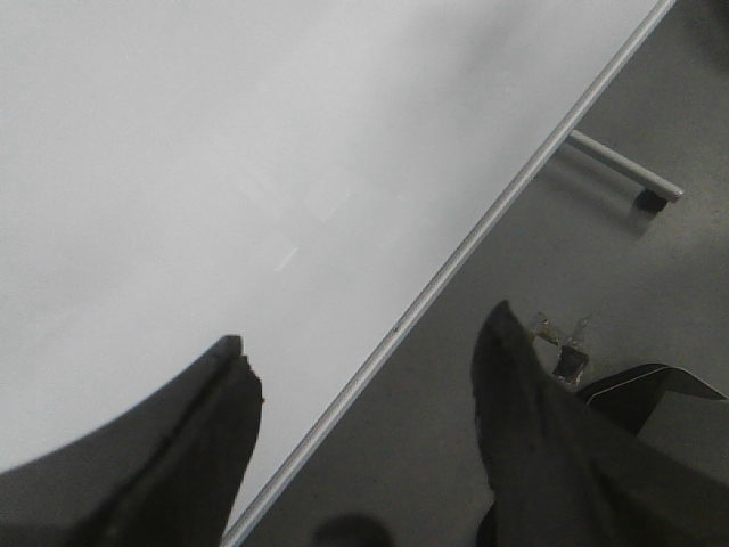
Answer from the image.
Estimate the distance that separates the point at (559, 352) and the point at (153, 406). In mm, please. 1143
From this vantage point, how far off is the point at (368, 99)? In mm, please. 379
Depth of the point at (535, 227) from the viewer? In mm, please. 1236
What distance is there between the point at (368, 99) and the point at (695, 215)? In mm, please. 1093
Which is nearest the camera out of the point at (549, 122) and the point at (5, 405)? point at (5, 405)
